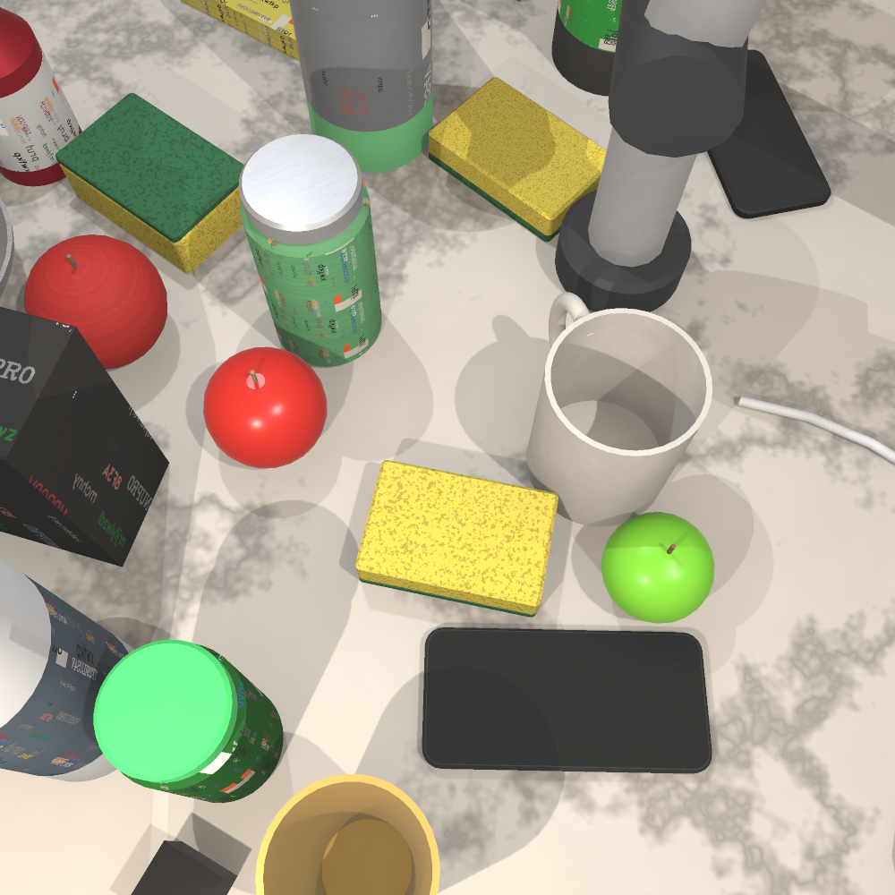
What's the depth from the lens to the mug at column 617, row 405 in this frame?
The distance from the camera to the mug at column 617, row 405 is 566 mm.
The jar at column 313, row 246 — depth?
The depth at the jar at column 313, row 246 is 467 mm.
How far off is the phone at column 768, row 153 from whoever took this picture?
The phone at column 768, row 153 sits 644 mm from the camera.
